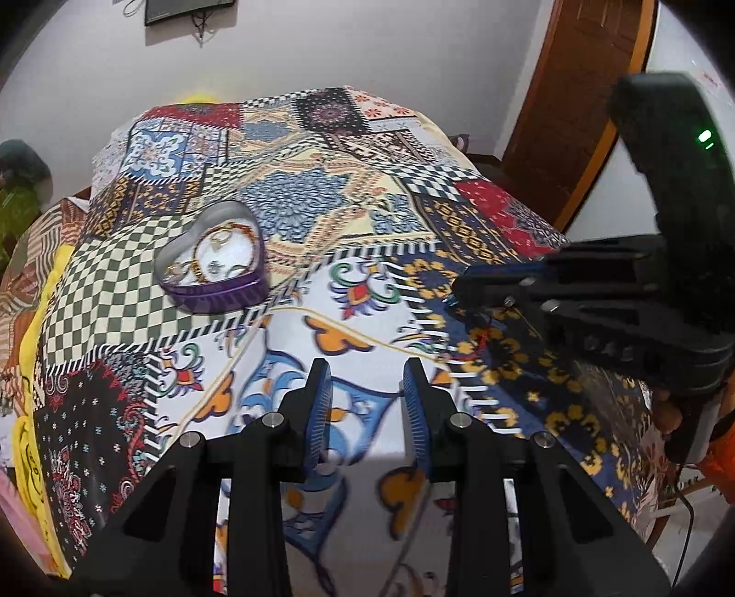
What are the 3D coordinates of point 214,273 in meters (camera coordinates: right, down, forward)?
(-0.115, -0.017, 0.189)

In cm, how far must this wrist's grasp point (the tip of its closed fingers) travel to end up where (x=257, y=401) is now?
6.3

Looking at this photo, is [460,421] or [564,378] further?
[564,378]

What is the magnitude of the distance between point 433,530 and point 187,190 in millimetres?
477

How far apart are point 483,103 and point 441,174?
1.791 meters

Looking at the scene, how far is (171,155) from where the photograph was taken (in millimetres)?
360

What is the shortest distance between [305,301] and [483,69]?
198.8 cm

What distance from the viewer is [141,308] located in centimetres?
18.9

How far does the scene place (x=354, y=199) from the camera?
10.08 inches

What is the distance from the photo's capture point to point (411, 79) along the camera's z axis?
1236 millimetres

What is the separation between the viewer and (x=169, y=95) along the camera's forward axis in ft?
2.536

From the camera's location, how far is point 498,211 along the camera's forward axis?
0.309 metres

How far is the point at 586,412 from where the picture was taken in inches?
4.19

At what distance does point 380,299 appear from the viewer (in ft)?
0.578

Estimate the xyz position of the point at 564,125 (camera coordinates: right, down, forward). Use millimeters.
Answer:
(1276, -1109, 1245)

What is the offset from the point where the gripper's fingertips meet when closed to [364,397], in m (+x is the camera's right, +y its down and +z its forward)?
(-0.002, 0.016, 0.005)

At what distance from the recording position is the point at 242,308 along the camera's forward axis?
204 mm

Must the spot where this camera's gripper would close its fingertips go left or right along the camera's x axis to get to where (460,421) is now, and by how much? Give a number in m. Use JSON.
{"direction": "right", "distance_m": 0.028}

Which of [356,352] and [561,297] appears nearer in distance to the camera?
[561,297]

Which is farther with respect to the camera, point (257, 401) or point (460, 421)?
point (257, 401)

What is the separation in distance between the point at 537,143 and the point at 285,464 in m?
2.179

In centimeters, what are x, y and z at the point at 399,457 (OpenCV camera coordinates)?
(1.4, 7.3, 11.2)

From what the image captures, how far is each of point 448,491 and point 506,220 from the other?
0.296 meters

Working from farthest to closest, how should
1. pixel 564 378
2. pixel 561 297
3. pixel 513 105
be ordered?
pixel 513 105, pixel 564 378, pixel 561 297

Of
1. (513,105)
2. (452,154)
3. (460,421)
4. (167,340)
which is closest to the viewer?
(460,421)

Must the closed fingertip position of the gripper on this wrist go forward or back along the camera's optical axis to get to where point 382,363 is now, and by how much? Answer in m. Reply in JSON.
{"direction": "forward", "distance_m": 0.019}

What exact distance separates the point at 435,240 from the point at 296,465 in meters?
0.208
